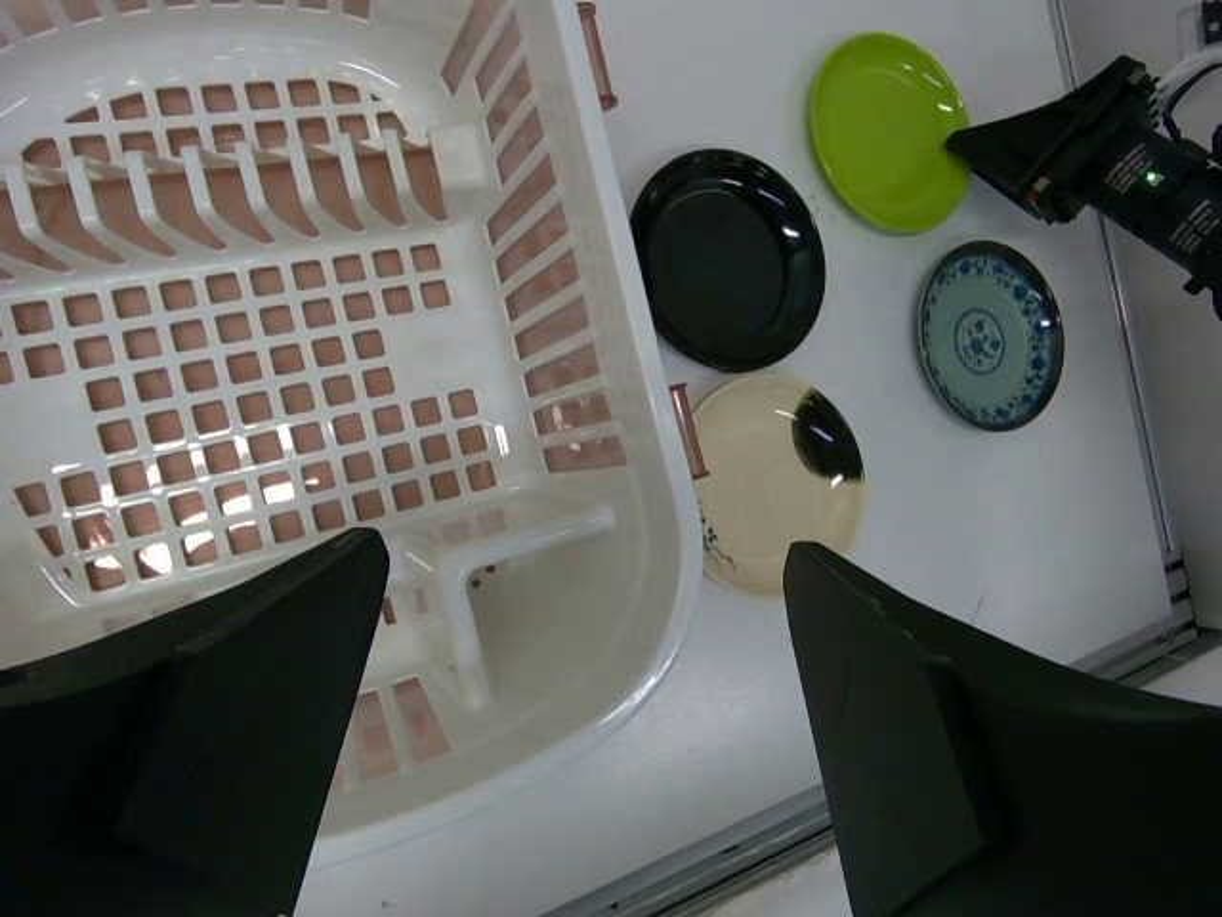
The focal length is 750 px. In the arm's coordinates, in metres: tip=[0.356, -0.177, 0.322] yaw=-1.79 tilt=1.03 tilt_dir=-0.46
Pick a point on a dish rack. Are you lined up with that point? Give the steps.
Dish rack: at (319, 285)
Going straight down, the gripper lands at: (417, 540)
Offset right in the image ≈ -0.052 m
Offset up in the image ≈ 0.139 m
Image right, in the arm's axes = (cos(yaw), sin(yaw)) = (cos(-1.79), sin(-1.79)) = (-0.217, -0.976)
Image up, in the arm's axes = (-sin(yaw), cos(yaw)) = (0.976, -0.217)
Move = offset right × image right + offset up × image up = -0.052 × (-0.217, -0.976) + 0.139 × (0.976, -0.217) = (0.147, 0.021) m
Target = tip + move = (0.356, -0.177) + (0.147, 0.021) = (0.503, -0.156) m
Distance to move = √(0.147² + 0.021²) = 0.148 m
Lined up (within 0.02 m)? 0.148 ≥ 0.02, so no
